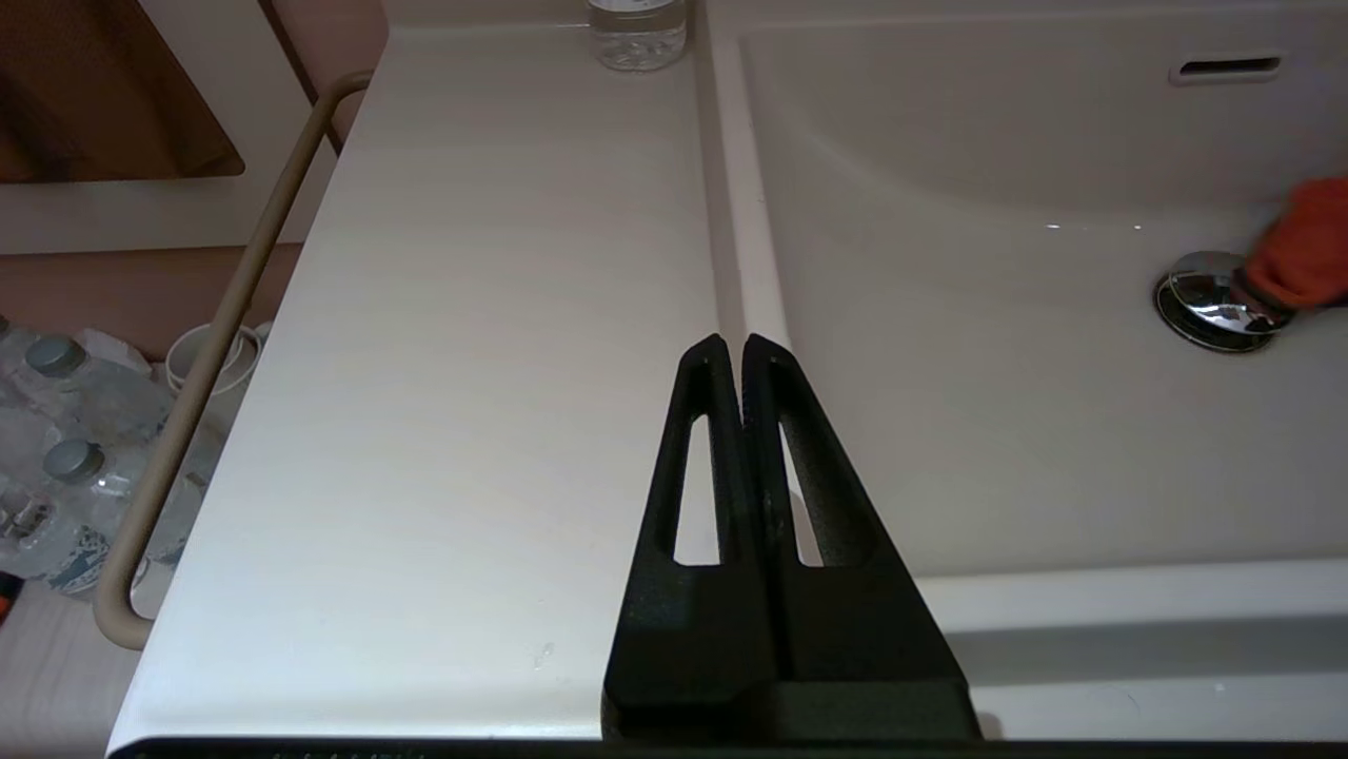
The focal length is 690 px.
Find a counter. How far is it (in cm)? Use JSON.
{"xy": [474, 369], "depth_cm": 34.0}
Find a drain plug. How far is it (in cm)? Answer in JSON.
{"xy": [1211, 300], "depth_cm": 40.9}
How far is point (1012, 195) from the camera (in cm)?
45.9
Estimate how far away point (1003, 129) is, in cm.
43.5
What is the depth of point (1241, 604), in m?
0.200
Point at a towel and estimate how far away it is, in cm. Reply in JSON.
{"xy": [1306, 254], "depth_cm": 38.9}
